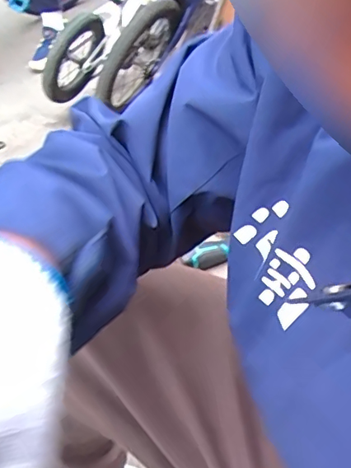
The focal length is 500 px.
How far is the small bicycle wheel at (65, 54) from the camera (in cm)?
140.4
